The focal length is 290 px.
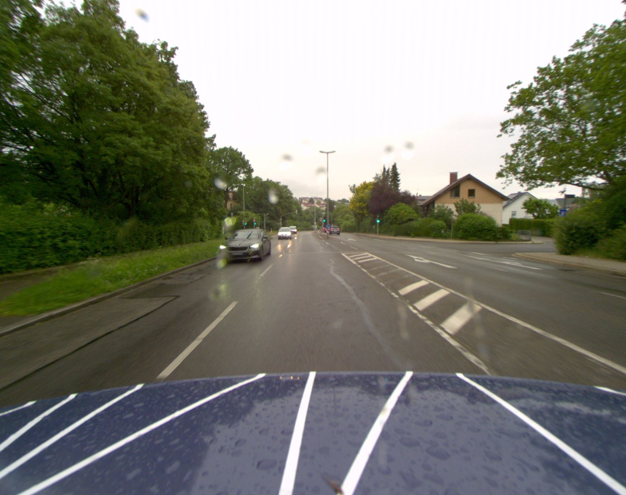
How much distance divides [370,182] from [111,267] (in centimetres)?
5550

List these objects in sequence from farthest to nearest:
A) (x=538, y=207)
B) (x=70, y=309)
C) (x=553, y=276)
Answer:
(x=538, y=207) > (x=553, y=276) > (x=70, y=309)

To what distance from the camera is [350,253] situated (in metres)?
16.1

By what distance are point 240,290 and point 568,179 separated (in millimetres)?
22260

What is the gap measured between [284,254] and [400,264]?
7.69 meters

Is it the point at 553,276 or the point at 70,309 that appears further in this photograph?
the point at 553,276

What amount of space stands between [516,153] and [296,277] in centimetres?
1973

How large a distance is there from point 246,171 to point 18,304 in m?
75.9

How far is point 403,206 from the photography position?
39074mm

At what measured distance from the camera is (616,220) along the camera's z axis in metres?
12.4

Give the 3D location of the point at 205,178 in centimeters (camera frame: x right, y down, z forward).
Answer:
(-629, -404, 1651)

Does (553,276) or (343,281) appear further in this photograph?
(553,276)

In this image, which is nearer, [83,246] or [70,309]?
[70,309]

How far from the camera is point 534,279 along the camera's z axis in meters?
8.49

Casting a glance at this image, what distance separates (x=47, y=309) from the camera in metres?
5.71

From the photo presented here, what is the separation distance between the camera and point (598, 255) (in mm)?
12552

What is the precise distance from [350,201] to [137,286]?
5765 cm

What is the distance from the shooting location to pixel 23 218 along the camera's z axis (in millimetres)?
8997

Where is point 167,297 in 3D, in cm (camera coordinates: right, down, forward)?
(-362, 122, 724)

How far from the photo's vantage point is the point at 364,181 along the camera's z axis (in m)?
58.8

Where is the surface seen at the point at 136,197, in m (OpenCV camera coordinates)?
(-12.15, -3.47, 19.62)

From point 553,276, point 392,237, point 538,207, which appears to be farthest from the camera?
point 538,207

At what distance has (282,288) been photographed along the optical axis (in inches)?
303
